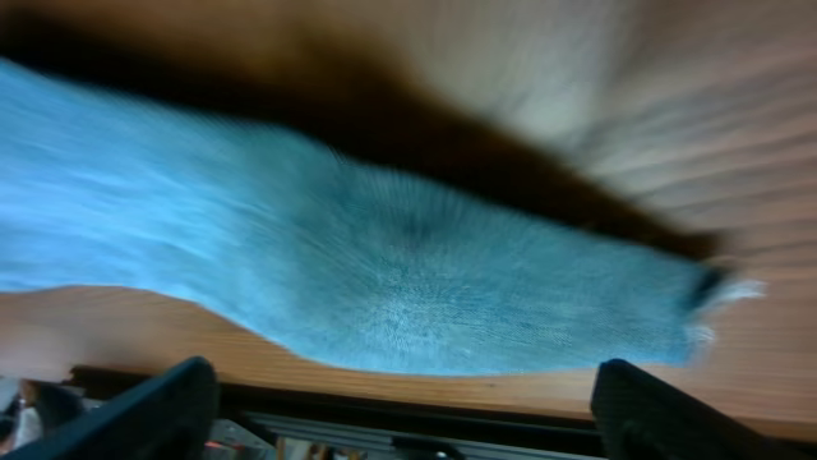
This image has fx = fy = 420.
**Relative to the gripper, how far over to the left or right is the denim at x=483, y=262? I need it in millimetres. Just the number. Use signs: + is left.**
-27

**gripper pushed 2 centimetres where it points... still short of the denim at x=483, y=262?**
Yep.

